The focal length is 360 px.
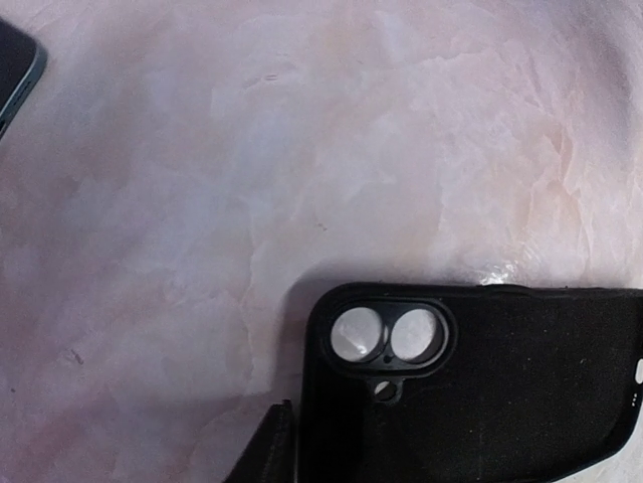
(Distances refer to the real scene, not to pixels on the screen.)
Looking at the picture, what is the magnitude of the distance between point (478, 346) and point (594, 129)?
4.39 inches

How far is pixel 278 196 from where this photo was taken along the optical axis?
0.101 metres

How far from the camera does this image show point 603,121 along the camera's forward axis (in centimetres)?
12.2

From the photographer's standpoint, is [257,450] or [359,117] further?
[359,117]

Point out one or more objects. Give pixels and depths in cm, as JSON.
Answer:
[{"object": "phone case", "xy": [482, 382], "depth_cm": 10.0}]

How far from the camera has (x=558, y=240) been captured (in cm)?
11.2

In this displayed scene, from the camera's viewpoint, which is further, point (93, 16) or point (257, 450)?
point (93, 16)

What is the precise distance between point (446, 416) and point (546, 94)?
0.129 metres

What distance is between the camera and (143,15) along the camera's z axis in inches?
3.96

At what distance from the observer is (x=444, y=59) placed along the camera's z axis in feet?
0.369

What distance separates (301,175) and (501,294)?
7.4 cm

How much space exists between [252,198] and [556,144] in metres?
0.117

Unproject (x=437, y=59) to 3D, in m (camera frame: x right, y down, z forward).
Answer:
(0.042, -0.066, 0.112)

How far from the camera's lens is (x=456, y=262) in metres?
0.106

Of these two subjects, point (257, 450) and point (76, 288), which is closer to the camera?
point (257, 450)

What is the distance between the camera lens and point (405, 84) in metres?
0.110

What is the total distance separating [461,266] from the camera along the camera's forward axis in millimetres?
106

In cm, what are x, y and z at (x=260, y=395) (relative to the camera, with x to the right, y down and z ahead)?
(-1.8, 4.5, 9.6)
